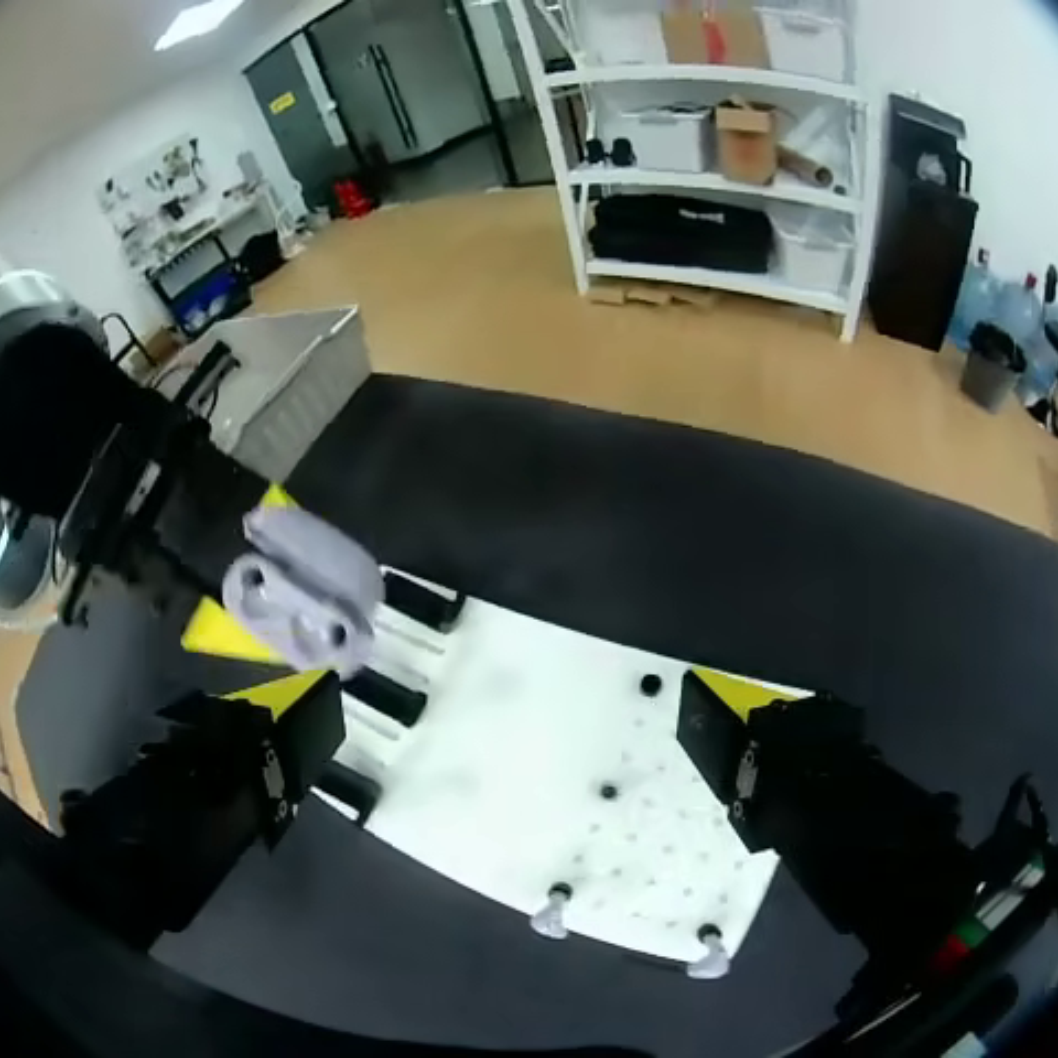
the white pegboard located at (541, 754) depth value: 22 cm
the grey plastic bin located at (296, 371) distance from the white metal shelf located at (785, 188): 159 cm
